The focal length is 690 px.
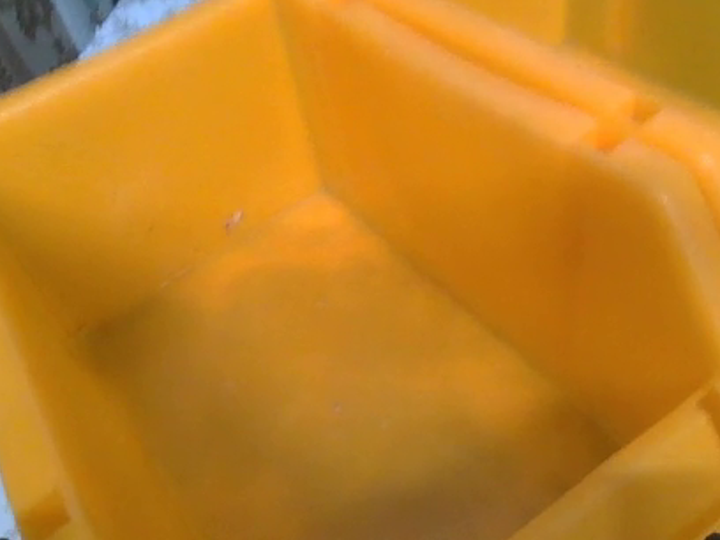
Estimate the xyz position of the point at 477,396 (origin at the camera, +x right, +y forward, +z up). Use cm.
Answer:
(3.2, 18.5, -3.4)

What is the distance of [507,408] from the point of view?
0.18 m

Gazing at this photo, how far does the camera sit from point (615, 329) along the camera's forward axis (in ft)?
0.48

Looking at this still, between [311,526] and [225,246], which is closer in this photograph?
[311,526]

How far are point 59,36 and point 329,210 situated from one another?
0.30 meters

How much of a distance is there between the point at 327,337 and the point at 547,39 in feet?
0.51

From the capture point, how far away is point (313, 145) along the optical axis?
0.24 meters

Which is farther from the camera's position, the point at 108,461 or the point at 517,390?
the point at 517,390

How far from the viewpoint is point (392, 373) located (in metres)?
0.20

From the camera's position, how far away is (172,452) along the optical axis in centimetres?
18.9

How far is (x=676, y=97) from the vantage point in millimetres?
256

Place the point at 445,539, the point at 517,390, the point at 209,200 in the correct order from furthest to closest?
the point at 209,200 > the point at 517,390 > the point at 445,539

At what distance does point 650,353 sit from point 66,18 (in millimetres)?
429

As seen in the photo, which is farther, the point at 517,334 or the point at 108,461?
the point at 517,334

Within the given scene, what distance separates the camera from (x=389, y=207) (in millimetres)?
214

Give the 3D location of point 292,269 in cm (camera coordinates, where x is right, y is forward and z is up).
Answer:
(-2.3, 22.9, 0.0)

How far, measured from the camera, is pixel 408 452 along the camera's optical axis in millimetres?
178

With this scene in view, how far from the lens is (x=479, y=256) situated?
0.18m

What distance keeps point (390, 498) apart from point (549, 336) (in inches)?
2.25

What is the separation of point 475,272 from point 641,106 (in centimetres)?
7.0

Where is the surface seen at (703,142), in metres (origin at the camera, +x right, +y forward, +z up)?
(0.060, 0.122, 0.022)

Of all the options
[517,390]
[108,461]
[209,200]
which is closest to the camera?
[108,461]

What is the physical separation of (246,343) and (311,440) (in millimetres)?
42
